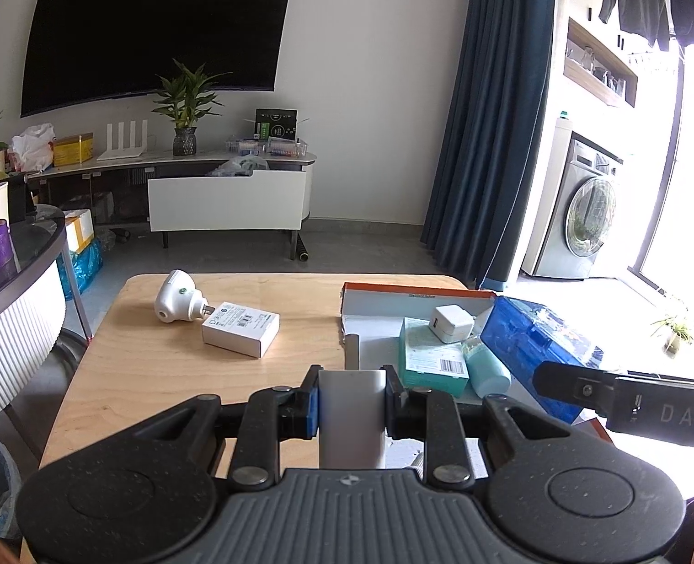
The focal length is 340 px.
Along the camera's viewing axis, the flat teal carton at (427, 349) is 358 mm out.
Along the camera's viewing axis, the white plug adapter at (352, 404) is 114 mm out.
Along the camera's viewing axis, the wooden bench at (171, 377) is 312 mm out.
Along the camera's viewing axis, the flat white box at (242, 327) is 364 mm out.
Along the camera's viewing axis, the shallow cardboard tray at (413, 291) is 456 mm out.
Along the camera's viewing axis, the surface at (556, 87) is 1089 mm out.
